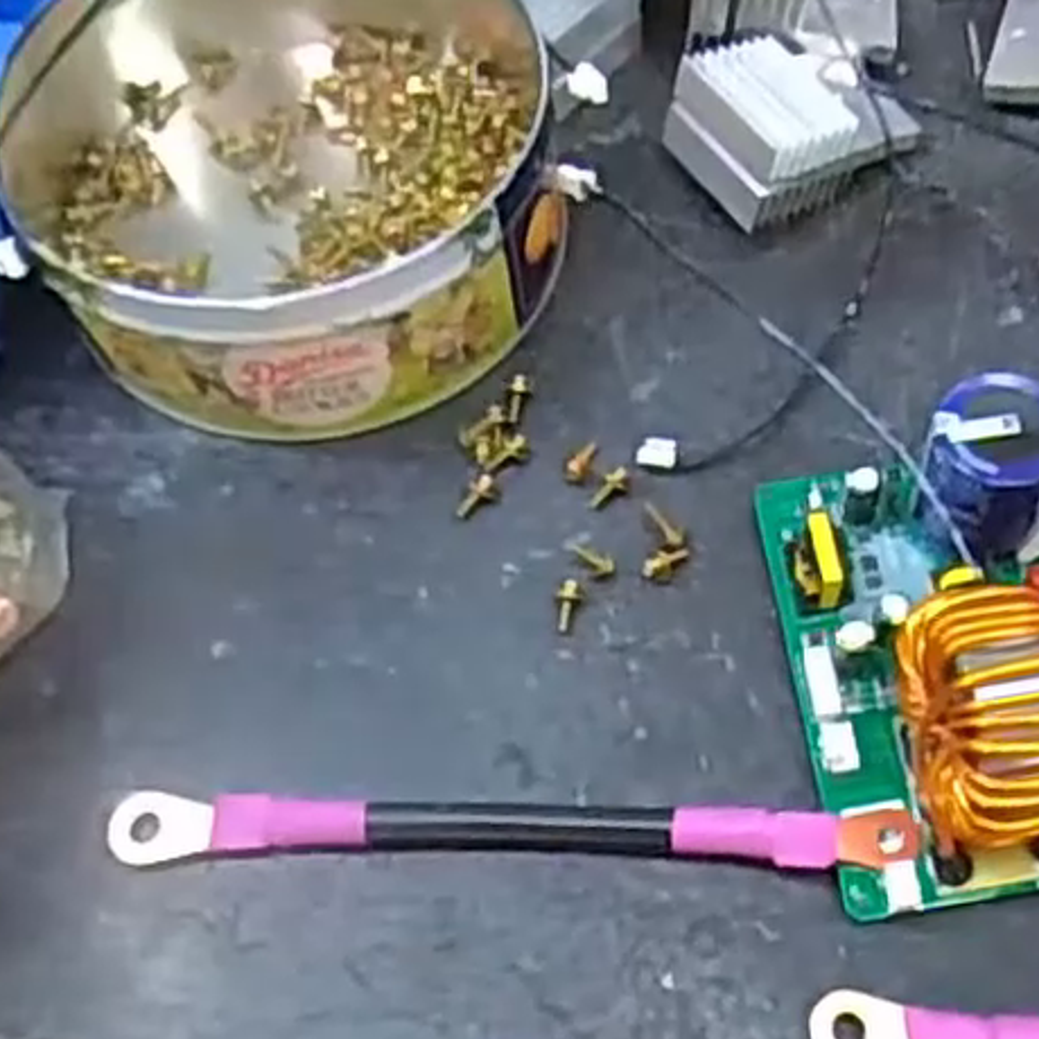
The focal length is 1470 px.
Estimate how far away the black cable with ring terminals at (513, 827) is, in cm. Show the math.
Opposite edges: (106, 827), (921, 832)
Actual size ≈ 19.9 cm
Size in pixels = √((921 − 106)² + (832 − 827)²) = 815 px
Depth = focal length × actual size ÷ size in pixels = 1470 × 19.9 ÷ 815 = 35.9 cm
